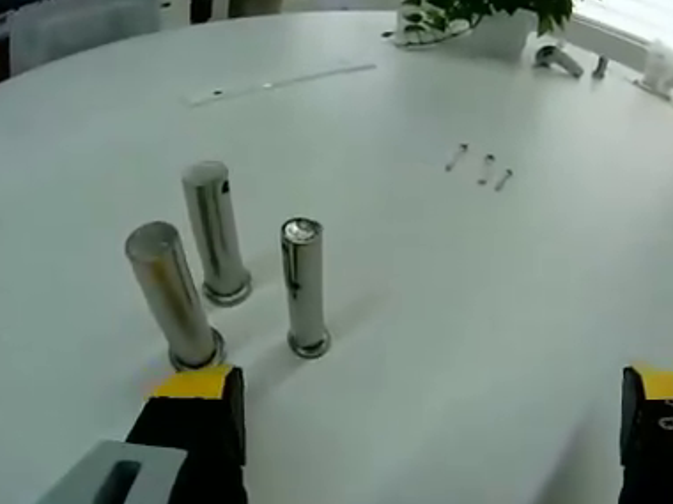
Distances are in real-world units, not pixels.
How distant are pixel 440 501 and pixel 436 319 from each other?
8.7 centimetres

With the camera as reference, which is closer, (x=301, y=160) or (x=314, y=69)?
(x=301, y=160)

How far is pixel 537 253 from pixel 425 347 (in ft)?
0.344

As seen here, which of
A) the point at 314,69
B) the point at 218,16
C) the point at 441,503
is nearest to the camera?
the point at 441,503

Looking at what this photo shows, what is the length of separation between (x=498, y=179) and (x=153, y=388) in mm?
274

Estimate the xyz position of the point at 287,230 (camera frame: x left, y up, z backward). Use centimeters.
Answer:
(1.6, 0.6, -11.8)

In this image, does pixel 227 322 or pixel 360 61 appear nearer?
pixel 227 322

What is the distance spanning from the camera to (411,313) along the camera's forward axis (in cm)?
17.4

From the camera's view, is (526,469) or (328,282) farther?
(328,282)

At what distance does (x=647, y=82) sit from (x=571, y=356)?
143.5 cm

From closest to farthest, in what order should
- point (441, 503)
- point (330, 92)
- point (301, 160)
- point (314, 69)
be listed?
1. point (441, 503)
2. point (301, 160)
3. point (330, 92)
4. point (314, 69)

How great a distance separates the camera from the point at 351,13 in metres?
1.021

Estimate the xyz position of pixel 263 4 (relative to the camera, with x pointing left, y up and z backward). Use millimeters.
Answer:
(781, 2133, -2776)

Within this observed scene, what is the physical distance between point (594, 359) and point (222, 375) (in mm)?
164

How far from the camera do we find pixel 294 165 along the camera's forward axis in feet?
0.895

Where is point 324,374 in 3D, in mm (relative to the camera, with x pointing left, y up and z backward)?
(6, -50, -149)

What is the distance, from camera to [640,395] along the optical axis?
0.239 ft

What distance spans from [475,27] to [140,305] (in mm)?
812

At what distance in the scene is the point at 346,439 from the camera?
12.8 centimetres

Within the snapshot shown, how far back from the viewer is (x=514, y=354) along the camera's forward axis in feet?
0.507

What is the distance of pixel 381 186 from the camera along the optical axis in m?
0.256

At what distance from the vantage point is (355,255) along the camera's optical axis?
0.203 m

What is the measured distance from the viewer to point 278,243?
0.682 ft
